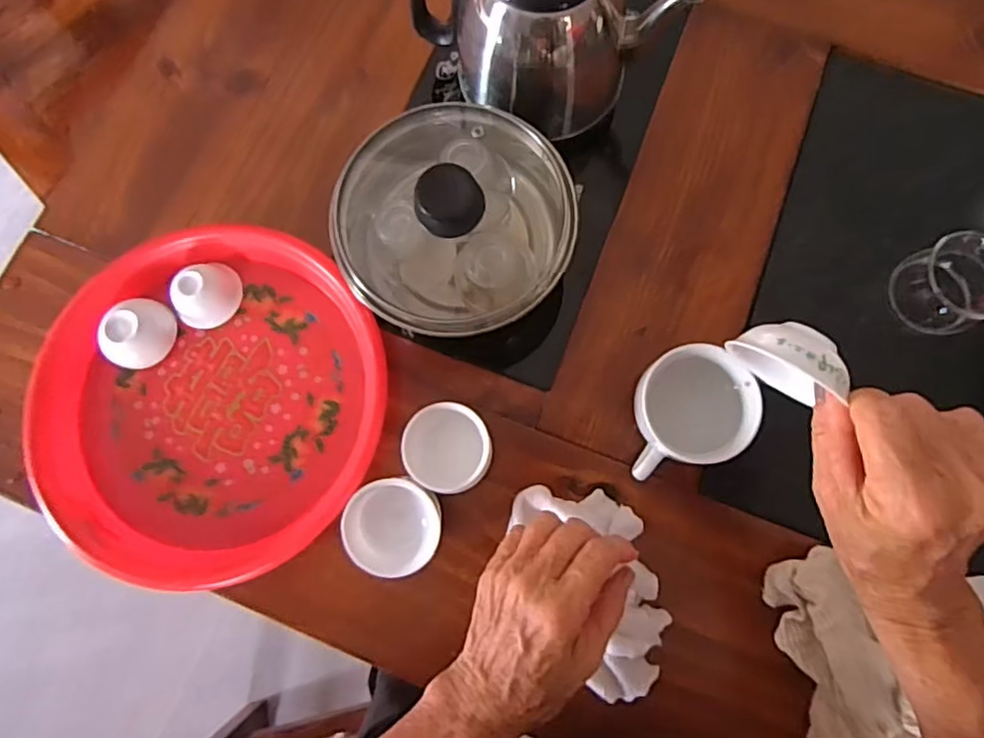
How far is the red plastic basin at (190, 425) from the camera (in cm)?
46.3
